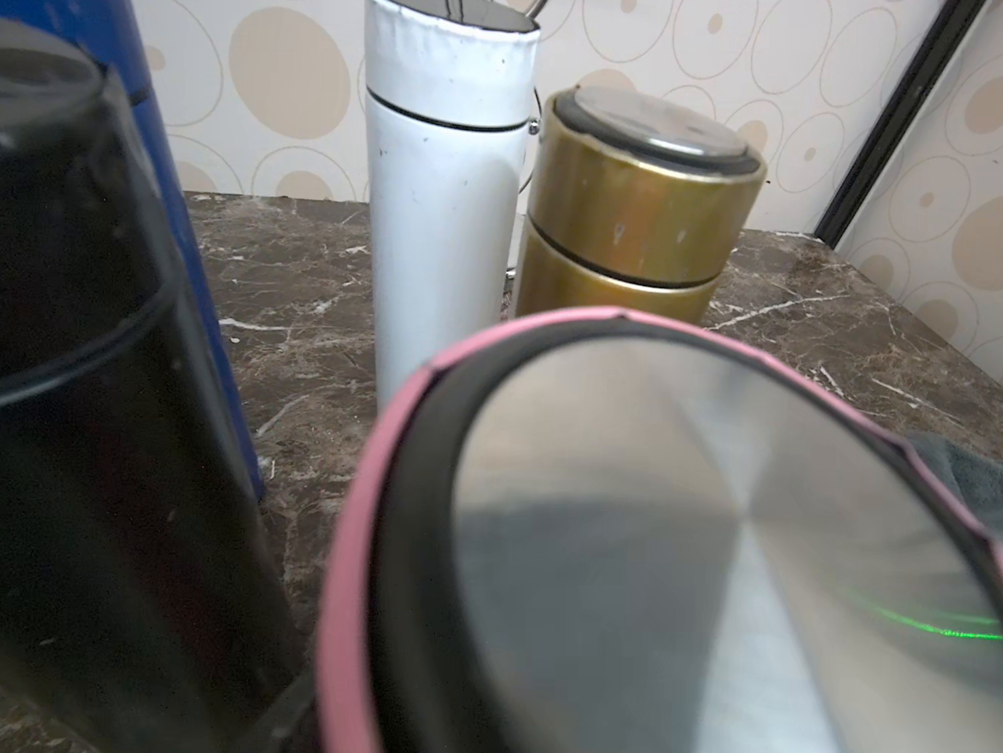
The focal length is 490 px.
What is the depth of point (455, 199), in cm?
18.9
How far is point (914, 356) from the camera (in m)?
0.545
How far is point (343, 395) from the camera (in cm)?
33.6
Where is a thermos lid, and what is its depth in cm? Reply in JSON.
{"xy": [450, 47], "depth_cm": 15.8}
